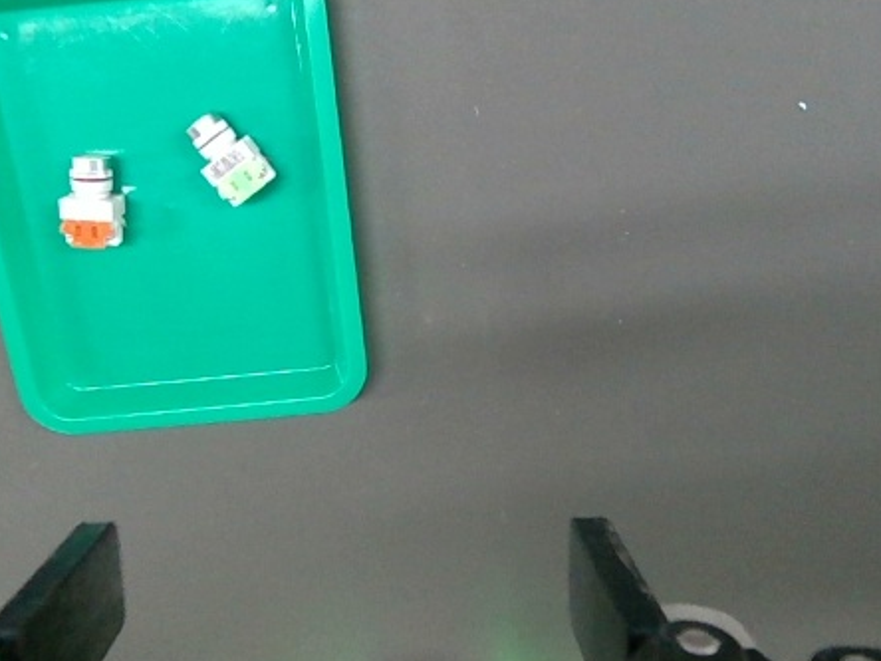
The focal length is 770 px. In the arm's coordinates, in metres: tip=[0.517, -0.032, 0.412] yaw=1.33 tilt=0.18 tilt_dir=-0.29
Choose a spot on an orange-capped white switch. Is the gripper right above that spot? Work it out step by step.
Orange-capped white switch: pixel (94, 211)
Spot straight below the gripper: (386, 216)
Gap right in the image ≈ -0.203 m
Gap up in the image ≈ 0.014 m
Image right, in the arm's axes = (cos(yaw), sin(yaw)) = (cos(1.33), sin(1.33)) = (0.238, 0.971)
Image up, in the arm's axes = (-sin(yaw), cos(yaw)) = (-0.971, 0.238)
Move = gap right × image right + gap up × image up = -0.203 × (0.238, 0.971) + 0.014 × (-0.971, 0.238) = (-0.062, -0.194) m
Target = tip + move = (0.517, -0.032) + (-0.062, -0.194) = (0.455, -0.226) m
Distance to move = √((-0.062)² + (-0.194)²) = 0.204 m
Lined up (within 0.02 m)? 0.204 ≥ 0.02, so no
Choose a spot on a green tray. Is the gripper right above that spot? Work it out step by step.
Green tray: pixel (221, 316)
Spot straight below the gripper: (386, 216)
Gap right in the image ≈ -0.128 m
Gap up in the image ≈ -0.075 m
Image right, in the arm's axes = (cos(yaw), sin(yaw)) = (cos(1.33), sin(1.33)) = (0.238, 0.971)
Image up, in the arm's axes = (-sin(yaw), cos(yaw)) = (-0.971, 0.238)
Move = gap right × image right + gap up × image up = -0.128 × (0.238, 0.971) + (-0.075) × (-0.971, 0.238) = (0.042, -0.142) m
Target = tip + move = (0.517, -0.032) + (0.042, -0.142) = (0.559, -0.174) m
Distance to move = √(0.042² + (-0.142)²) = 0.148 m
Lined up (within 0.02 m)? 0.148 ≥ 0.02, so no
